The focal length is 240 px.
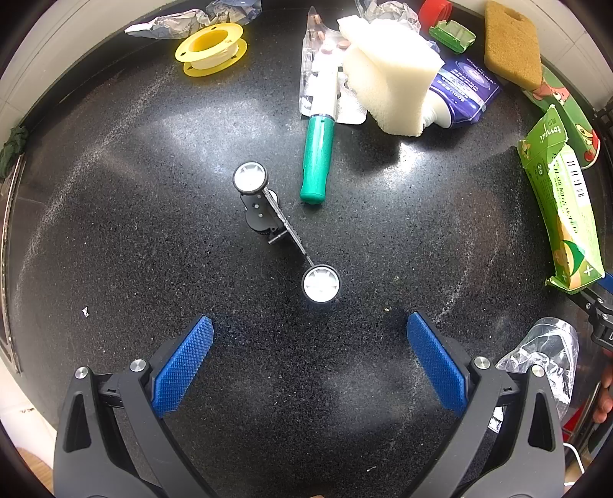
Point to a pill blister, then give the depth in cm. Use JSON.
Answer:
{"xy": [312, 57], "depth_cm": 14.3}

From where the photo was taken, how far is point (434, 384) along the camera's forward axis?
0.075 m

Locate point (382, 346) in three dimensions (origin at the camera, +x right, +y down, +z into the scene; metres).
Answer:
(0.045, 0.057, 0.127)

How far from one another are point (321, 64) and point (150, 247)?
0.598 ft

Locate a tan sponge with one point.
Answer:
(511, 42)

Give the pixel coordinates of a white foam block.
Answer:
(391, 77)

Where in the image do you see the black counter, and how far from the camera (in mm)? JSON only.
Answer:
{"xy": [115, 214], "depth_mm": 138}

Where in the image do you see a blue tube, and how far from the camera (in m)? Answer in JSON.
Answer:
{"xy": [459, 92], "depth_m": 0.118}

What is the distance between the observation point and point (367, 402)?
123 millimetres

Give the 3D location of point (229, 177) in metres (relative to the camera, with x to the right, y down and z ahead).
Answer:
(-0.049, -0.045, 0.138)

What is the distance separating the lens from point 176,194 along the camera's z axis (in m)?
0.138

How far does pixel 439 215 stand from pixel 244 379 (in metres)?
0.160

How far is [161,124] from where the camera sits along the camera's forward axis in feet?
0.475

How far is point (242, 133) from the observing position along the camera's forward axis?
14.1 cm

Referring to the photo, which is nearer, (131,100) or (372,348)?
(372,348)

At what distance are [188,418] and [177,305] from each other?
8.7 centimetres

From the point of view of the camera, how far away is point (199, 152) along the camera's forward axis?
14.1 centimetres

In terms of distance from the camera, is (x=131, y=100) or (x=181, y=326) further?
(x=131, y=100)

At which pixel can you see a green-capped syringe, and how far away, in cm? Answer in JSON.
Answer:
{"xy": [317, 153], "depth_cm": 12.5}

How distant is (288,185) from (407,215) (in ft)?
0.243

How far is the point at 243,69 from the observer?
0.148 meters

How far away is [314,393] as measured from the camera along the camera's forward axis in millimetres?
124
